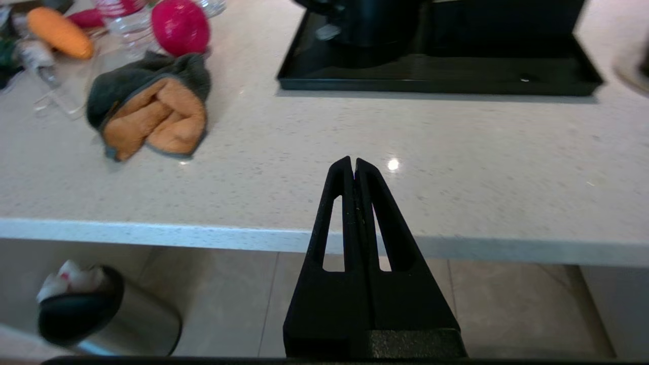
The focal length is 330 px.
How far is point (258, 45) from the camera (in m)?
0.486
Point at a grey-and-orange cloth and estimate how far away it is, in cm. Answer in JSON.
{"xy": [145, 105], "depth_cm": 38.9}
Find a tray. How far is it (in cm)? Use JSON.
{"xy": [544, 67], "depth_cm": 39.0}
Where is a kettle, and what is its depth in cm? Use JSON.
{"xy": [368, 23], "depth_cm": 43.2}
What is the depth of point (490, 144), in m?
0.329
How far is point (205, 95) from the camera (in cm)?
40.4
